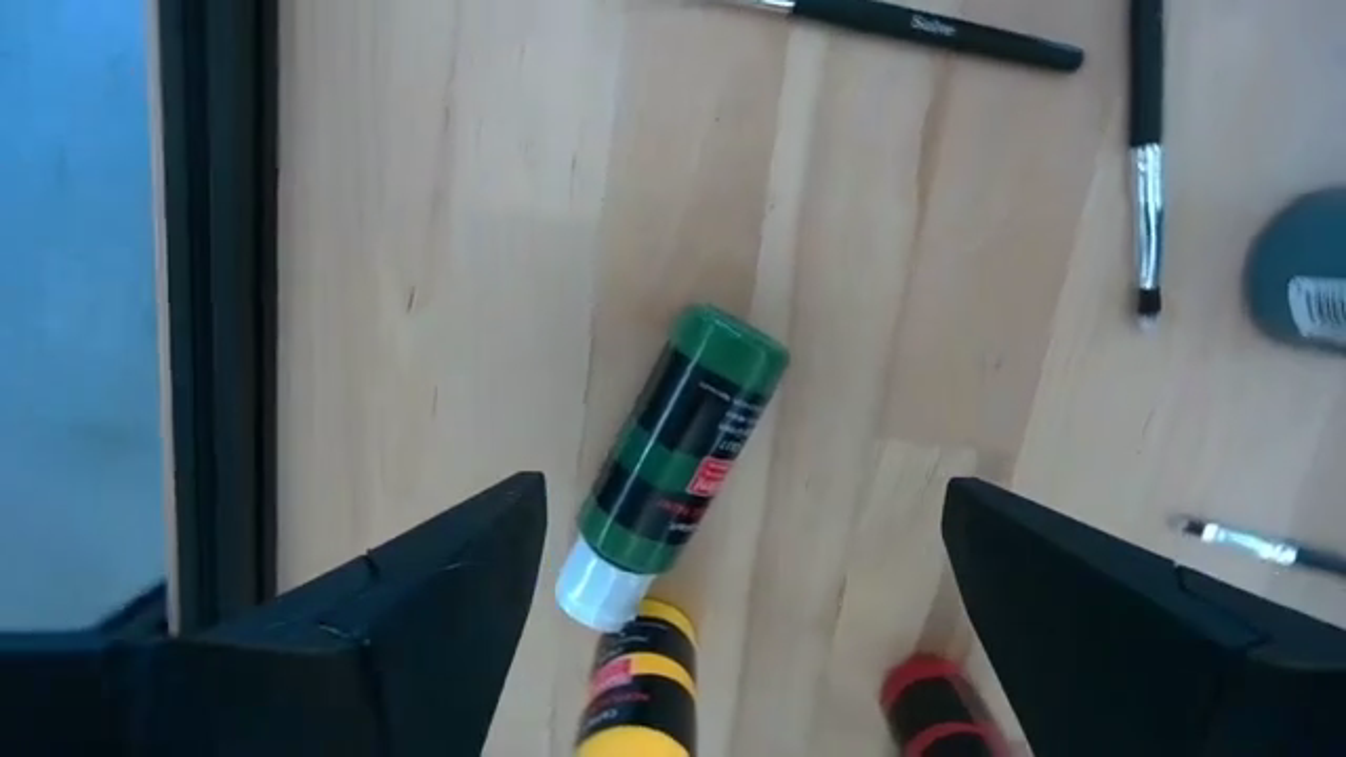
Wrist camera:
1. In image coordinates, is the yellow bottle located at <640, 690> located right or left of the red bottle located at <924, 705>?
left
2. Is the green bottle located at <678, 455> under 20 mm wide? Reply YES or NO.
NO
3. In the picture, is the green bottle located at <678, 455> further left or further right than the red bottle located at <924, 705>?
left
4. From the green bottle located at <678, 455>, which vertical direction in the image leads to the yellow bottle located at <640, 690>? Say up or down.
down
